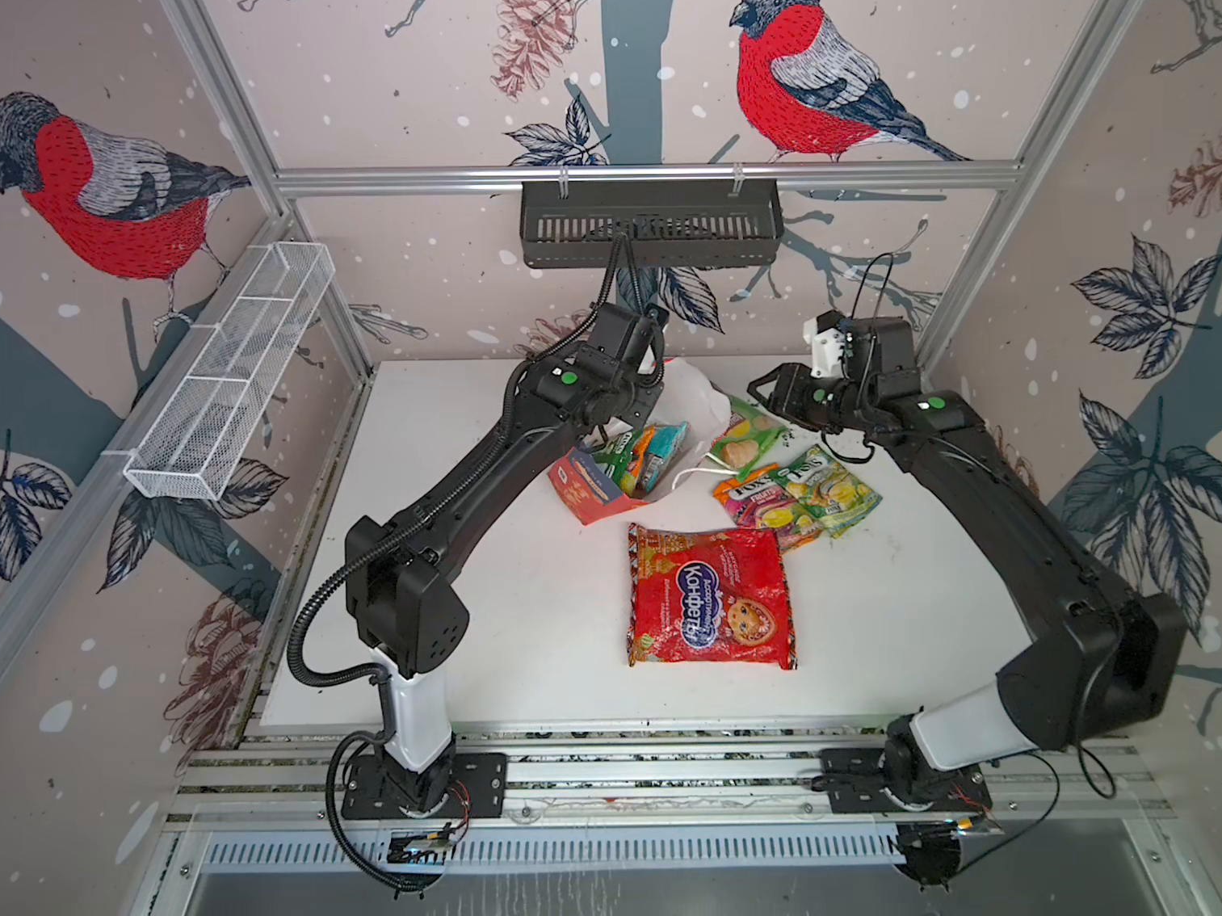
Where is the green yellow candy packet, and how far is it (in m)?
(825, 484), 0.990 m
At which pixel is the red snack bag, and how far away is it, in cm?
(715, 594), 85.3 cm
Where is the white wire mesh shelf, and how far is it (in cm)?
(191, 443), 71.8 cm
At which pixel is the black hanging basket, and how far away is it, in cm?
(658, 220), 107.8 cm
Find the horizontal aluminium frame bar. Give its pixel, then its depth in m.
(286, 178), 0.943 m
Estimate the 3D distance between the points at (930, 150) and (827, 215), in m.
0.18
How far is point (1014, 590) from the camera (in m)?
0.48
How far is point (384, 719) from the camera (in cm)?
57.2
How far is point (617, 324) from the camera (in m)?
0.61
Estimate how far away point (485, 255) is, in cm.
108.8
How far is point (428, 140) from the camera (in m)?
0.92
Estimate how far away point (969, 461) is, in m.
0.52
